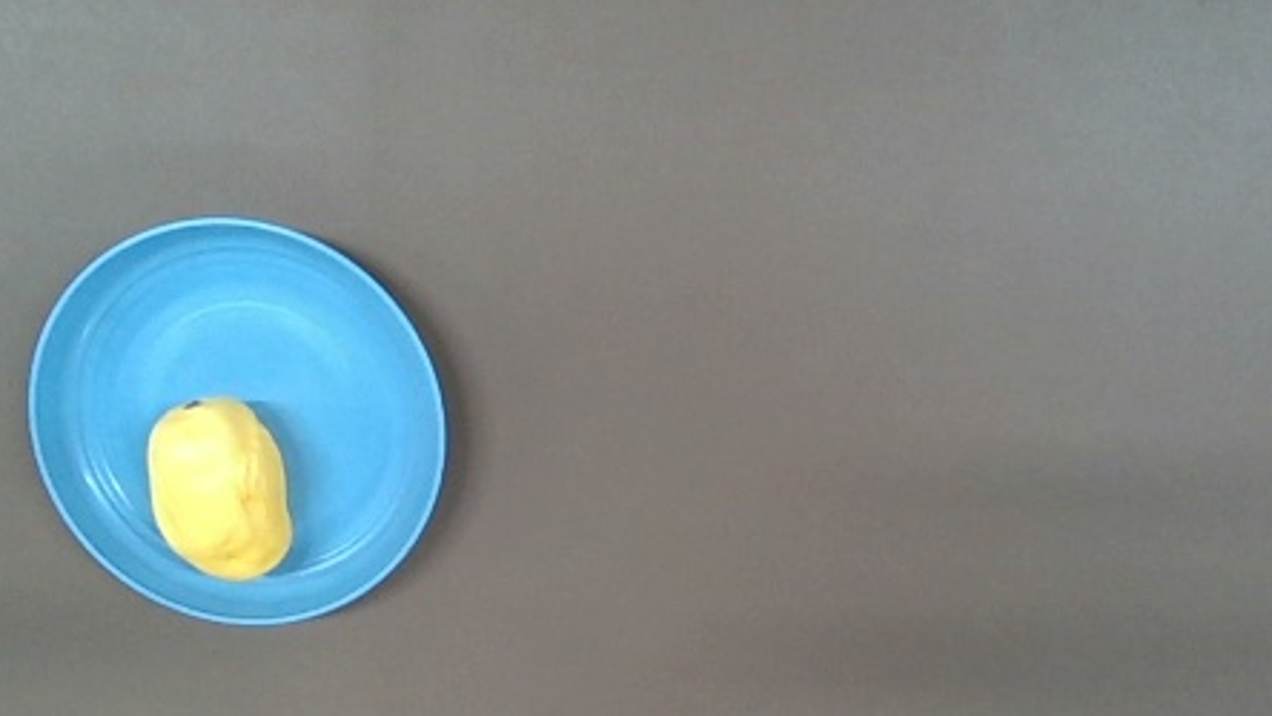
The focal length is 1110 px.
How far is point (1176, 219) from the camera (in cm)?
53.4
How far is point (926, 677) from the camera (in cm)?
59.5
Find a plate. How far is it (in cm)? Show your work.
Position in the image: (244, 310)
Edge pixels: (30, 421), (445, 421)
Span in the image = 445 - 30 = 415 px
Actual span: about 19.9 cm
Depth = focal length * actual span / span in the image = 1110 * 19.9 / 415 = 53.2 cm
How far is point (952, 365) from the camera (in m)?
0.551
